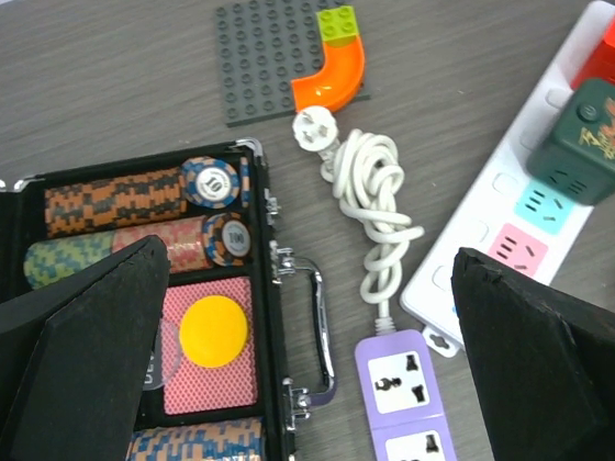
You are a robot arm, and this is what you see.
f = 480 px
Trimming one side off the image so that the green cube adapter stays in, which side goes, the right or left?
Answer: Left
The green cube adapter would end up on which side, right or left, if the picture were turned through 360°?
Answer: Right
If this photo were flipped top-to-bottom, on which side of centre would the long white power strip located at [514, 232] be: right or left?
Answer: Right
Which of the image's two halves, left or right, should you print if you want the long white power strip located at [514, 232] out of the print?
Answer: Left
